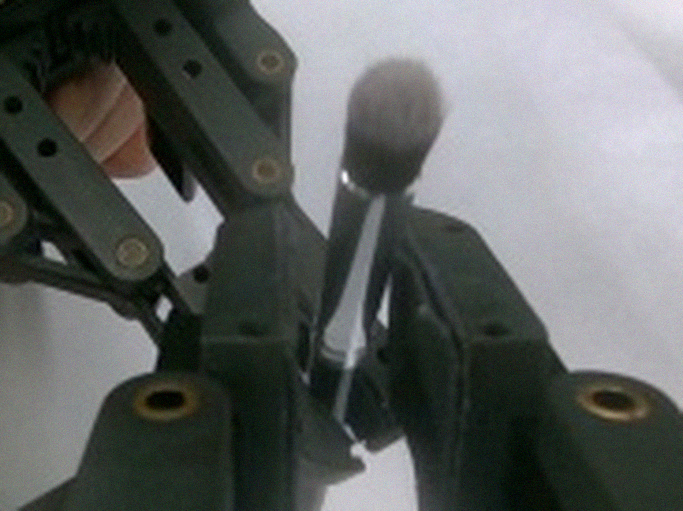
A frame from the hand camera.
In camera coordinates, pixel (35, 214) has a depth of 13.3 centimeters.
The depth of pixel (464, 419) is 7.6 centimeters.
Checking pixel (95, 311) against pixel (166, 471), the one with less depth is pixel (166, 471).
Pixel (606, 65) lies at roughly 31.9 centimeters from the camera.
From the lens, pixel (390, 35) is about 34.8 centimeters away.
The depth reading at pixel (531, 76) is 32.2 centimeters.
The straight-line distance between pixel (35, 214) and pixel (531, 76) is 23.5 centimeters.
